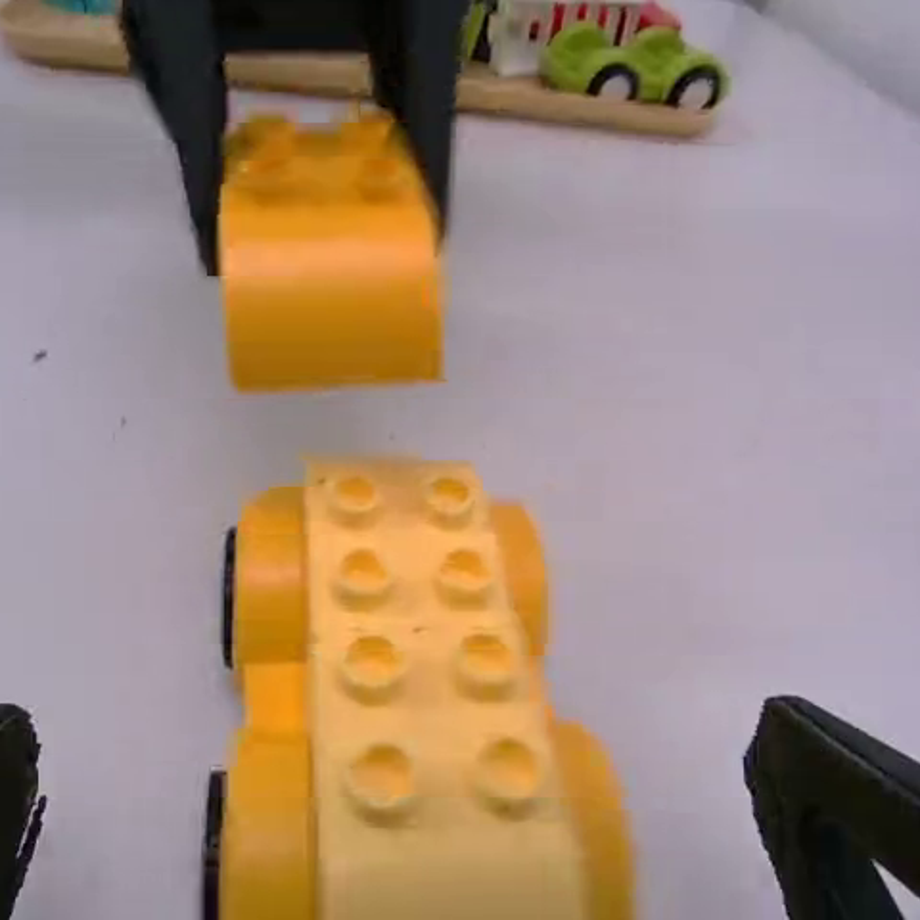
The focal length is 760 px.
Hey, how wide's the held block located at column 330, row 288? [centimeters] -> 3.2 cm.
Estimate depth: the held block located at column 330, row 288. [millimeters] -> 107 mm.
